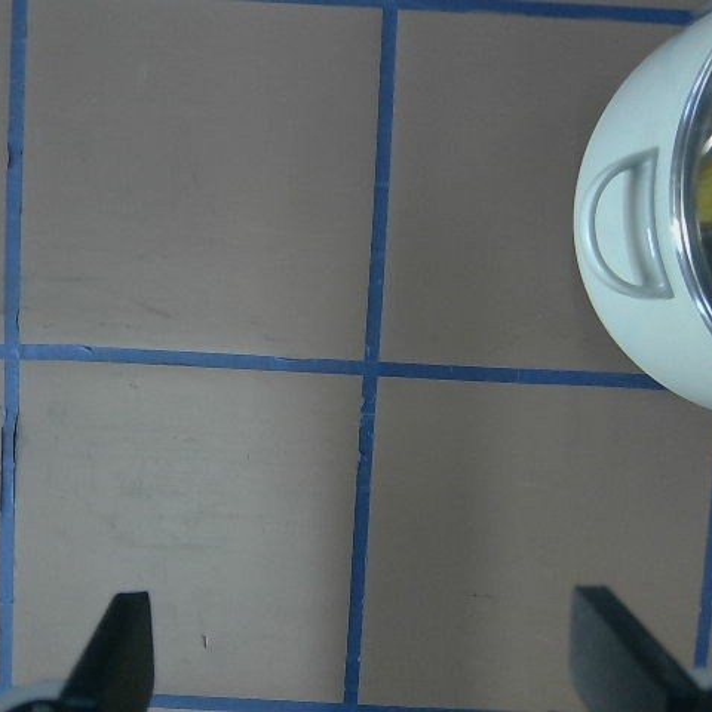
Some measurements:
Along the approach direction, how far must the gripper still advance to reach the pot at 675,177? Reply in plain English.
The forward distance from the fingertips along the gripper's axis to the pot at 675,177 is 6.6 in.

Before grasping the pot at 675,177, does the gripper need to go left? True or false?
false

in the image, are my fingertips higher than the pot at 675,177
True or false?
False.

